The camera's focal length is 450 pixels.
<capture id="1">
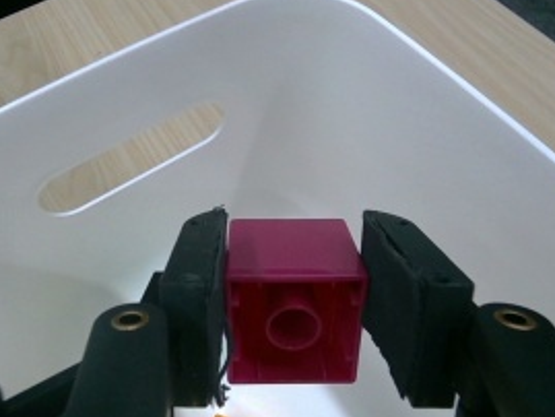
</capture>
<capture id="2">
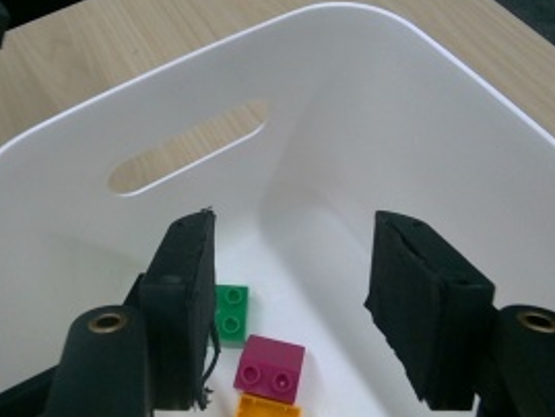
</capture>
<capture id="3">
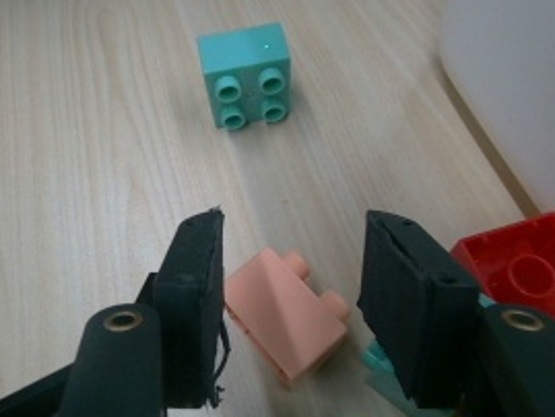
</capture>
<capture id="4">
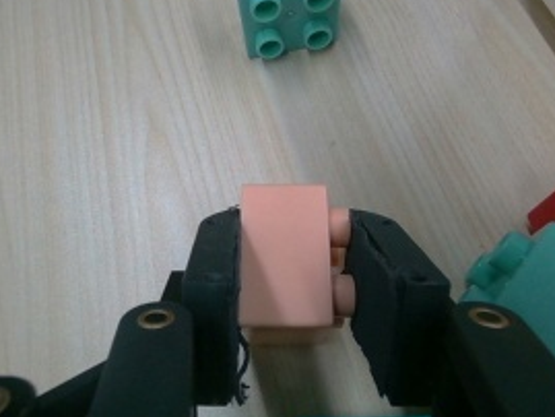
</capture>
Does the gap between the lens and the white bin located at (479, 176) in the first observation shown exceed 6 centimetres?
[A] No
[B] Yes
[B]

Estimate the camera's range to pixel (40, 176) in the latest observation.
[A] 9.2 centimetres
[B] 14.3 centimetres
[B]

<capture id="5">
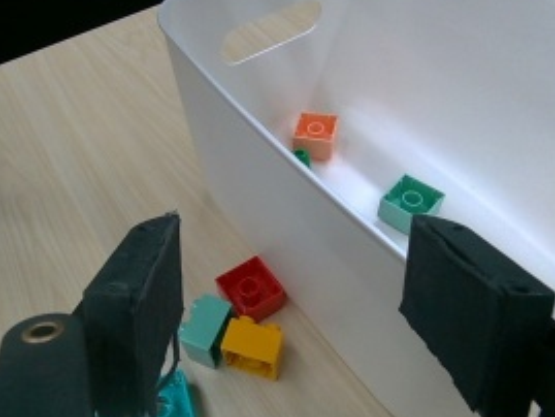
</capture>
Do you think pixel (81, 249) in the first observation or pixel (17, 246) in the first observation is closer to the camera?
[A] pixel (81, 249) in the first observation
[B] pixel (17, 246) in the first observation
[B]

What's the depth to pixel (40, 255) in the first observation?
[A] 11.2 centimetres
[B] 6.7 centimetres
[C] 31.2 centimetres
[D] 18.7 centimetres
[D]

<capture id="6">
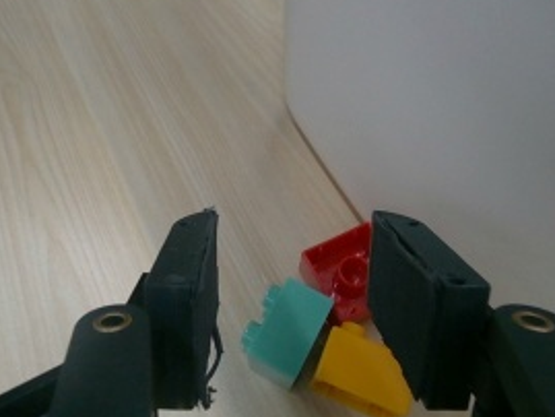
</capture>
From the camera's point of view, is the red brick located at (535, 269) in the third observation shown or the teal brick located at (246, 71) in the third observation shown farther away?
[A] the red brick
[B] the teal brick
[B]

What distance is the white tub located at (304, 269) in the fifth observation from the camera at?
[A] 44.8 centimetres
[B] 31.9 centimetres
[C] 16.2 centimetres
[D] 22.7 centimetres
[D]

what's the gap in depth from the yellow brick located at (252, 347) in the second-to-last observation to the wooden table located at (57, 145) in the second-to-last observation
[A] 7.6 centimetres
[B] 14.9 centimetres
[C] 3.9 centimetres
[B]

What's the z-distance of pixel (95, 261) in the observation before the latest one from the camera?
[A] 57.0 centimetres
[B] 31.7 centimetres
[B]

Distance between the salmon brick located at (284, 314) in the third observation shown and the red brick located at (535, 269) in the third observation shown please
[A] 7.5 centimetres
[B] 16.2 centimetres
[A]

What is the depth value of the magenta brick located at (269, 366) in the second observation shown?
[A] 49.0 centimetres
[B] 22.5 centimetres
[B]

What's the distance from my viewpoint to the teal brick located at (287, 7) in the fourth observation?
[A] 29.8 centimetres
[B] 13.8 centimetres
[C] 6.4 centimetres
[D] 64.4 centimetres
[B]

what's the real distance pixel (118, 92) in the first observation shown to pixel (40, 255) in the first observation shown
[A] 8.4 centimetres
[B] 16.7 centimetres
[A]

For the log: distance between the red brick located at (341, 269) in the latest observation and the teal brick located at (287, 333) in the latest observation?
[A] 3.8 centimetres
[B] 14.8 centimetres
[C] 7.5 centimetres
[A]

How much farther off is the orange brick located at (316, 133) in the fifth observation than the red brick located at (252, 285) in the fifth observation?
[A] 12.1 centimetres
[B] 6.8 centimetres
[B]

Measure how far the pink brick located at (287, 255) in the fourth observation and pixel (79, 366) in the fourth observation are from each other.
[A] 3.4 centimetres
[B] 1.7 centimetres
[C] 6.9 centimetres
[C]

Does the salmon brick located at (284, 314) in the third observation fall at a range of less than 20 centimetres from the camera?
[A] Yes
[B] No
[A]

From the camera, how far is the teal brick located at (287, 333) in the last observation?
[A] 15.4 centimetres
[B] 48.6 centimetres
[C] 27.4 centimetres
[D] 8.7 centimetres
[A]

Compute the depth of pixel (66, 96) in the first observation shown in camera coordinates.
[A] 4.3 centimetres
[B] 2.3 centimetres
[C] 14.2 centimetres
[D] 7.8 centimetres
[C]

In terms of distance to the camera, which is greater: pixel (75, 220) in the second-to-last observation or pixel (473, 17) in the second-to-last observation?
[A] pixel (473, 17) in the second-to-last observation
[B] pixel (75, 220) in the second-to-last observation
[B]

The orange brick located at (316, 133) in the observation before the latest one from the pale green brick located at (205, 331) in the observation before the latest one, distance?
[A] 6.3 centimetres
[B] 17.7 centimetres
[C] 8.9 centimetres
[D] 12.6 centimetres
[B]

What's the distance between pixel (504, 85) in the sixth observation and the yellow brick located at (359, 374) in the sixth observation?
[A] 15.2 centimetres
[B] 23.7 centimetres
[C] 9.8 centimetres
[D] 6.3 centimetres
[C]

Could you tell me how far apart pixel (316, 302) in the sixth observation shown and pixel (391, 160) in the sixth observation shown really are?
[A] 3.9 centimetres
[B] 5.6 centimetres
[B]

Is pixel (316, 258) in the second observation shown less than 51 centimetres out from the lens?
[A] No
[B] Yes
[B]

